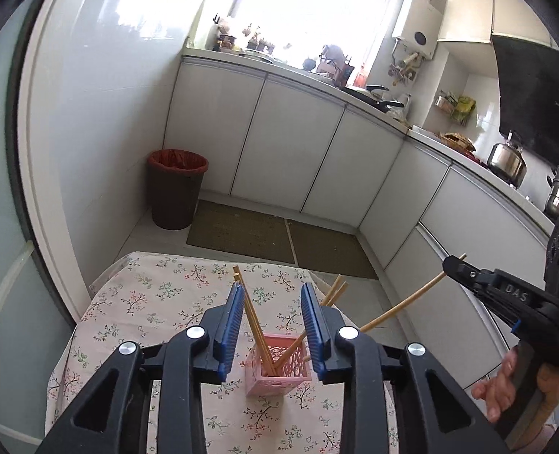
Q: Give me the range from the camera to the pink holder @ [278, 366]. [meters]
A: It's 0.302 m away.
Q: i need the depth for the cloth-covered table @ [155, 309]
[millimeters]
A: 366 mm from the camera.
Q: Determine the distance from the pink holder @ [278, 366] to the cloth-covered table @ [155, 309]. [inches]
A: Straight line: 9.7 in.
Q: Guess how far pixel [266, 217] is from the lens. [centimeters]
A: 128.3 cm from the camera.
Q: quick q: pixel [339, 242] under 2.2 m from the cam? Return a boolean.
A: true
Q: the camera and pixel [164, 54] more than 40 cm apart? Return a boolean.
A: true
